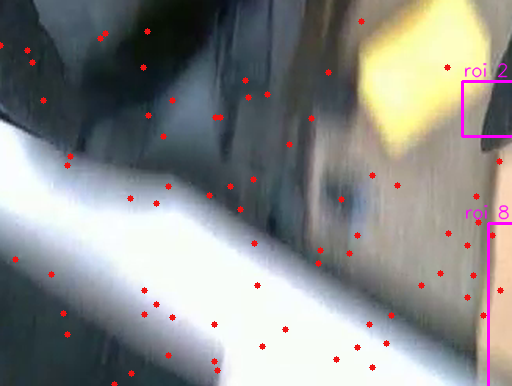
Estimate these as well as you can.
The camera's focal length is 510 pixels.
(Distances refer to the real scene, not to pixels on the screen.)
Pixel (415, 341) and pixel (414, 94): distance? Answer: 20.5 centimetres.
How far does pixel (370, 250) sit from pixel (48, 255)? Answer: 32.6 centimetres.
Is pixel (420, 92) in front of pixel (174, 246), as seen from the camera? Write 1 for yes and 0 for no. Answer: 1
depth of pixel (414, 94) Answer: 45.7 centimetres.
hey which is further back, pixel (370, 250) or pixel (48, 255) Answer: Pixel (370, 250).
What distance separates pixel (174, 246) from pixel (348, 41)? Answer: 24.6 centimetres.
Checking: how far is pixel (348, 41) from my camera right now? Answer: 49.2 centimetres.
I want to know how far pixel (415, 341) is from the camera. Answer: 53.6 centimetres.
